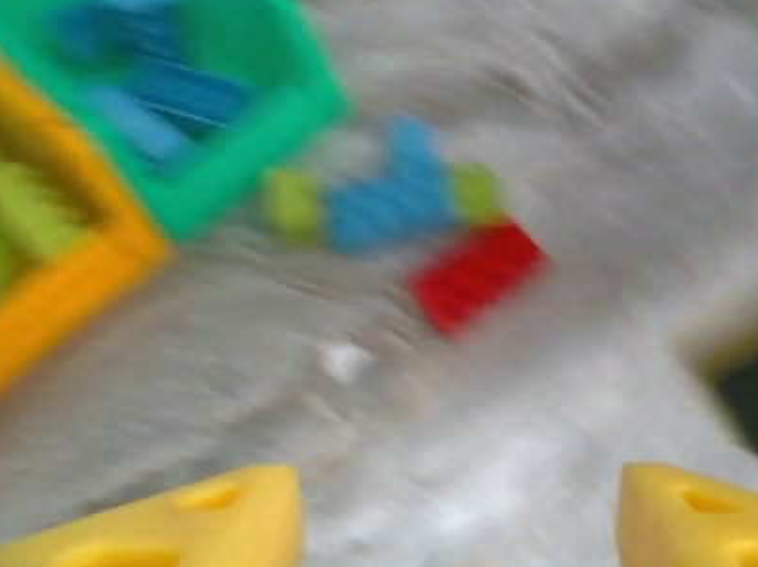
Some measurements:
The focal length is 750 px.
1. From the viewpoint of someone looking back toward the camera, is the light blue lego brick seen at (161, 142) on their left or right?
Right
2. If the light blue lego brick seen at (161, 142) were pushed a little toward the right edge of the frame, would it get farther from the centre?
No
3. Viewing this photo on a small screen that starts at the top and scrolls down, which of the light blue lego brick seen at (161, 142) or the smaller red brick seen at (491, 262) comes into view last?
The smaller red brick
